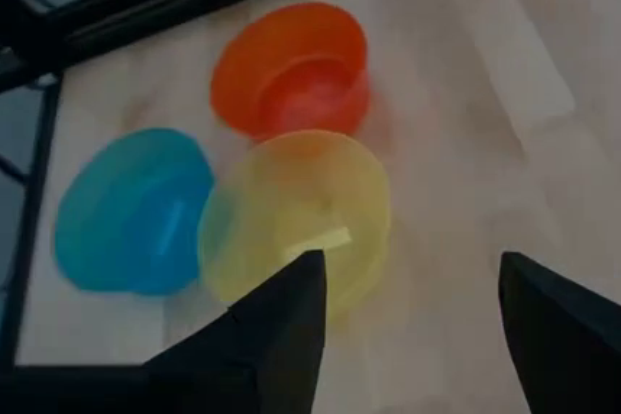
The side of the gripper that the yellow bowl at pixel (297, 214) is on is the left.
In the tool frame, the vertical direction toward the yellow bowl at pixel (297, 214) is down.
